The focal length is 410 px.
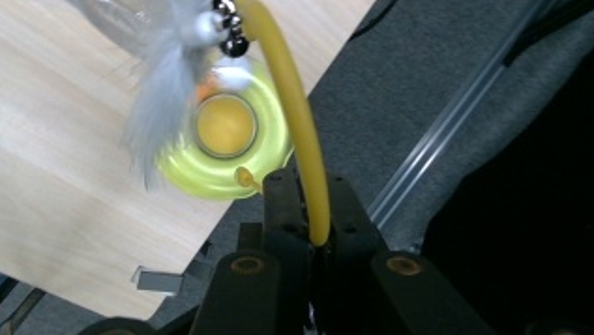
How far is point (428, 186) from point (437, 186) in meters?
0.03

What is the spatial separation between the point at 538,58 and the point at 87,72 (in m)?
1.35

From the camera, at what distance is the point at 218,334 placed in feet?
0.18

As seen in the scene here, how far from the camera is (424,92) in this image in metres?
1.21

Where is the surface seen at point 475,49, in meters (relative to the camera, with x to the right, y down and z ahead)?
(0.514, -0.343, 1.225)

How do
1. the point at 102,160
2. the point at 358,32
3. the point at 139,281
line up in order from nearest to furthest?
1. the point at 102,160
2. the point at 139,281
3. the point at 358,32

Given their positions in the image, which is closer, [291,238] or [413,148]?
[291,238]

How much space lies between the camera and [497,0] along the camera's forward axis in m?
1.21

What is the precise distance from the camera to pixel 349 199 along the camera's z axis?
94mm

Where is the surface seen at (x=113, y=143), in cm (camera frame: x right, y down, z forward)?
(-16.9, -2.2, 36.3)

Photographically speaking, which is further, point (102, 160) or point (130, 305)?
point (130, 305)

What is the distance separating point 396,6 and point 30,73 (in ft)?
3.25

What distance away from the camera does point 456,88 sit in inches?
48.74

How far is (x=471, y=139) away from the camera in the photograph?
1299 mm

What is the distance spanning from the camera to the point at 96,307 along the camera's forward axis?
0.40 metres

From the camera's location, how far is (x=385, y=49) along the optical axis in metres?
1.14

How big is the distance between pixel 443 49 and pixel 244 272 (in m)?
1.25
